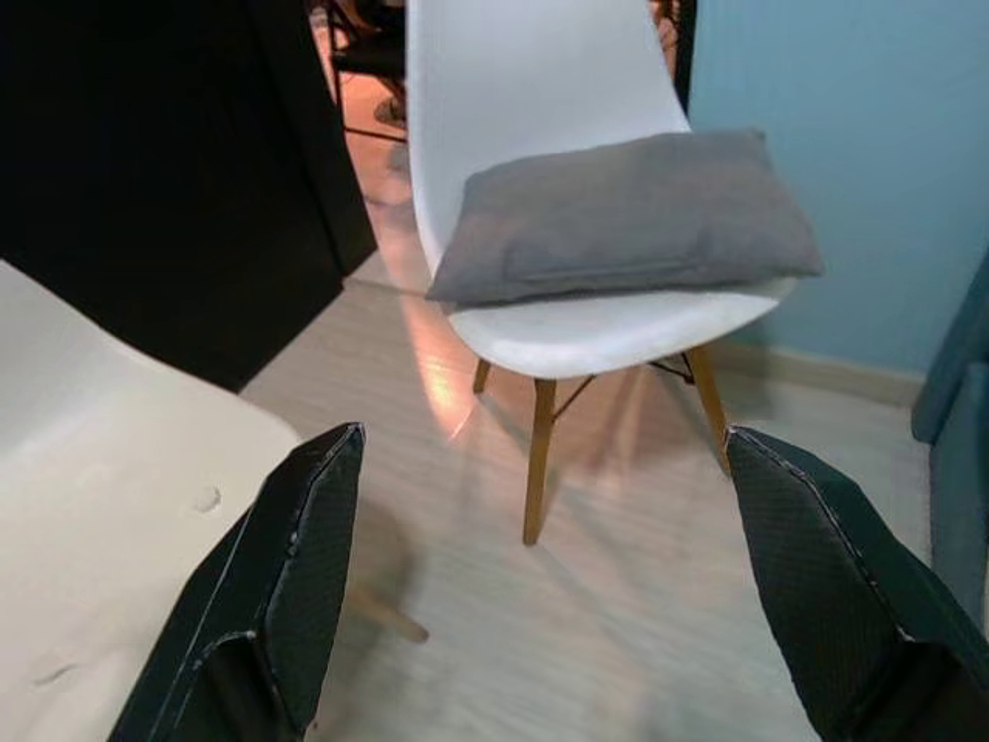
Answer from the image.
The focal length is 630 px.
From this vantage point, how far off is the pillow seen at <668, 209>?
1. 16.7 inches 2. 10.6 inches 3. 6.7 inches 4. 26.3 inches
4
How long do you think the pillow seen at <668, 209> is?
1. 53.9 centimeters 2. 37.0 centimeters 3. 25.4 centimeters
2
